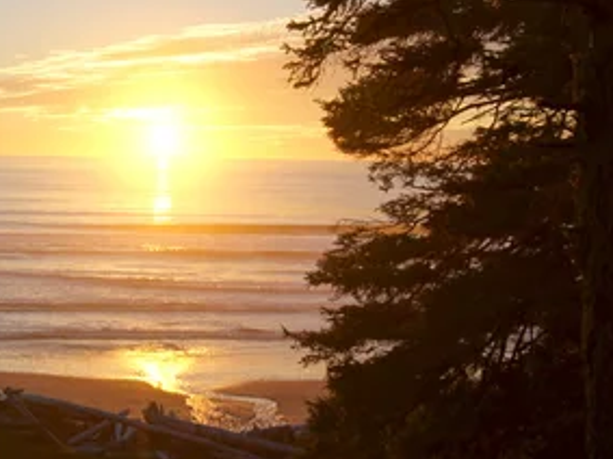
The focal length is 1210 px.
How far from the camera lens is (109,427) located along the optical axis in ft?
70.2

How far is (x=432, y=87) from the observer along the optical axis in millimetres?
11613

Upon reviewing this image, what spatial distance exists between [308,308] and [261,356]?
30.3ft

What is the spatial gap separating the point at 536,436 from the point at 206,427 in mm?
12236

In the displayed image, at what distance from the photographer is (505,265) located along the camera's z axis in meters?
10.8

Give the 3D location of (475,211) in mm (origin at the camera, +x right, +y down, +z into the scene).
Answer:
(1546, -169, 11030)

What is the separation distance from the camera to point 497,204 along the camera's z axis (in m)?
10.9

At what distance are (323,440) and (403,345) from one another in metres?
1.88

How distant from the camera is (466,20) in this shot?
11946mm

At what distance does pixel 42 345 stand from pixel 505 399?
2897cm

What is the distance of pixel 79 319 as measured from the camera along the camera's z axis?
43.2 m

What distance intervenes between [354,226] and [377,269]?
158 centimetres

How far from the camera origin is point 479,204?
10996 millimetres

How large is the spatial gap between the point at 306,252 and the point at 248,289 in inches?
604

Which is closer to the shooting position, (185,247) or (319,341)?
(319,341)

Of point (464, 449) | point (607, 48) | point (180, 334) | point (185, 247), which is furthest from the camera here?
point (185, 247)

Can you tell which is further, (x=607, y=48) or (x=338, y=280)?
(x=338, y=280)

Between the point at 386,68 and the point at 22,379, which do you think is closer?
the point at 386,68

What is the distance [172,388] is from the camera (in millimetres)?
30805

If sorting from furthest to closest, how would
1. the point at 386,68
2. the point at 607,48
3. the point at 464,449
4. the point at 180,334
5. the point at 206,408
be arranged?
the point at 180,334 > the point at 206,408 > the point at 386,68 > the point at 464,449 > the point at 607,48

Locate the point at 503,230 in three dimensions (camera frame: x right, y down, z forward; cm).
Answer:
(178, 1, 1090)

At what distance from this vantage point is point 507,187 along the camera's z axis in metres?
10.6

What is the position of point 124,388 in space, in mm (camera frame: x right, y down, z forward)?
(-4513, 3963, 30585)
